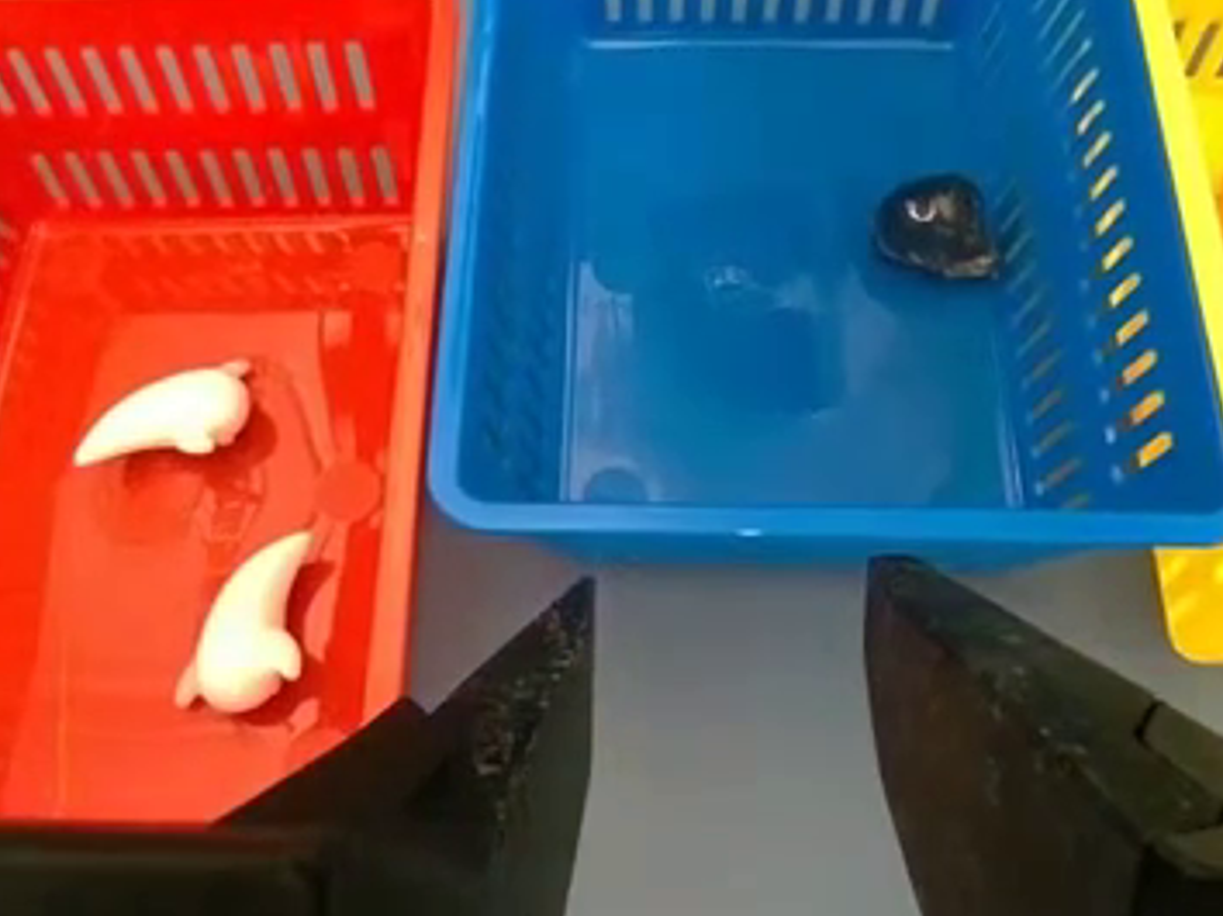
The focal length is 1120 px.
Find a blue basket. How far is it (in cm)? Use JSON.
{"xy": [803, 12], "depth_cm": 25.0}
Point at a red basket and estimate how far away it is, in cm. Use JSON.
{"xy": [95, 195], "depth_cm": 23.2}
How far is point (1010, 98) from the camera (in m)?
0.225
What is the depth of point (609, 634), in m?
0.201
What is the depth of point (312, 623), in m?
0.200
